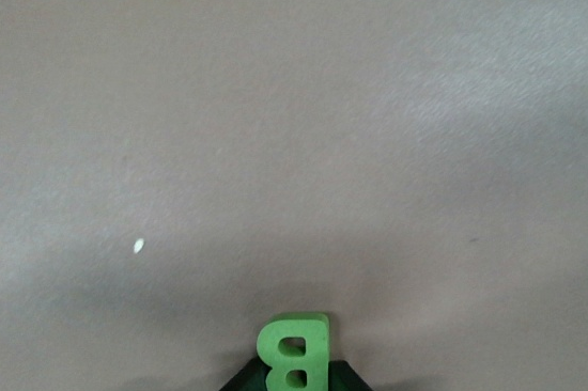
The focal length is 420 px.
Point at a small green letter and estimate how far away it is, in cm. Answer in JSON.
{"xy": [294, 341], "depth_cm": 14.9}
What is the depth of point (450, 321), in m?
0.149
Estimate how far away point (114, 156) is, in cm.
15.0
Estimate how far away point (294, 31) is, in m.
0.143
